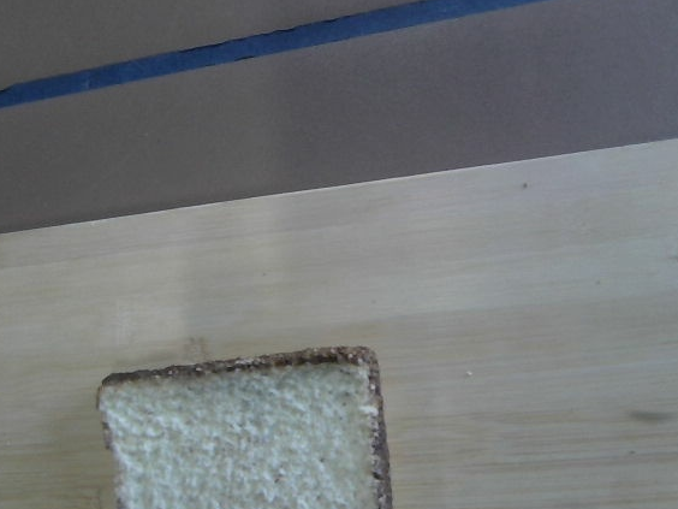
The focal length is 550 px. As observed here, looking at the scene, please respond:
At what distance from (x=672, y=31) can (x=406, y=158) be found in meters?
0.12

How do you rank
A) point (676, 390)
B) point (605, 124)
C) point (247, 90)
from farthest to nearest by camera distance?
point (247, 90) → point (605, 124) → point (676, 390)

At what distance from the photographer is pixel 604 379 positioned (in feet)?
0.67

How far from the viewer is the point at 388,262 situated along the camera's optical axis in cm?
22.1

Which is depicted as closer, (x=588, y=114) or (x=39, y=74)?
(x=588, y=114)

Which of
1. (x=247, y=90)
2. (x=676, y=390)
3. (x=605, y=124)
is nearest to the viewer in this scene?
(x=676, y=390)

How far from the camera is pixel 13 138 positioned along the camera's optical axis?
0.27 metres

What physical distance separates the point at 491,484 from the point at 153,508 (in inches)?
5.30

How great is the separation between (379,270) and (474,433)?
7.2 cm

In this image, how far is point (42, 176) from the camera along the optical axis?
0.26 metres

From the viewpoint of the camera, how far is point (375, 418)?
212mm

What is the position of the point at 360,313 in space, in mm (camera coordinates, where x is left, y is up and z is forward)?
(-8, -23, 220)

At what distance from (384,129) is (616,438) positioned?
0.496ft

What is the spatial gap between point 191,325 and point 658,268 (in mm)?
184

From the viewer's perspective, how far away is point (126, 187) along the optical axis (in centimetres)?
25.6

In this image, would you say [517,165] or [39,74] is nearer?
[517,165]

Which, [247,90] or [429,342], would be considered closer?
[429,342]

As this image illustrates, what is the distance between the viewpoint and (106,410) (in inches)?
9.13

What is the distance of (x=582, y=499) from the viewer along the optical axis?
201 mm

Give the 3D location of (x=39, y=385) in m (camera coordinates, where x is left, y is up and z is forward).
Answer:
(0.128, -0.056, 0.240)

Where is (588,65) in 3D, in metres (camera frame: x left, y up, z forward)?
(-0.103, 0.078, 0.226)

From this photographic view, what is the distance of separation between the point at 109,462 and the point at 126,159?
13.2cm

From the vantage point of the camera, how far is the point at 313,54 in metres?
0.25
